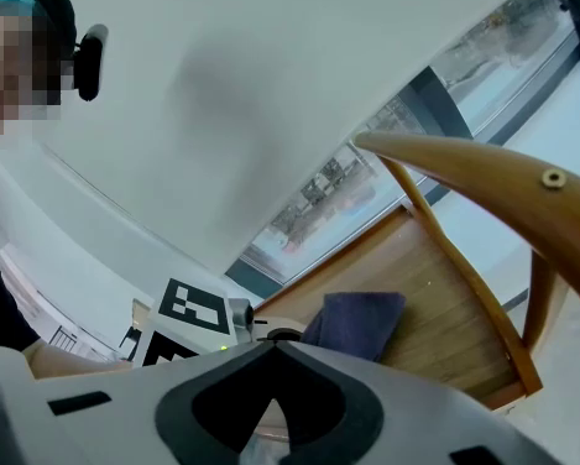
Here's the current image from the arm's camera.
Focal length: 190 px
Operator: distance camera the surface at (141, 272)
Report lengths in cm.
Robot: 54.5 cm.
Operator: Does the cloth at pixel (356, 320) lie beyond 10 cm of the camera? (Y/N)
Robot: Y.
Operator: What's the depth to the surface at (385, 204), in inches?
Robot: 26.8 in.
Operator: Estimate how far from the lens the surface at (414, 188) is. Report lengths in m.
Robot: 0.242 m.
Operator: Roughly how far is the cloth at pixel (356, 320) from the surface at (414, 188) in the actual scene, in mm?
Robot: 203 mm.
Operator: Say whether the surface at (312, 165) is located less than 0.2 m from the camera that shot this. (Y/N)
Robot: N.
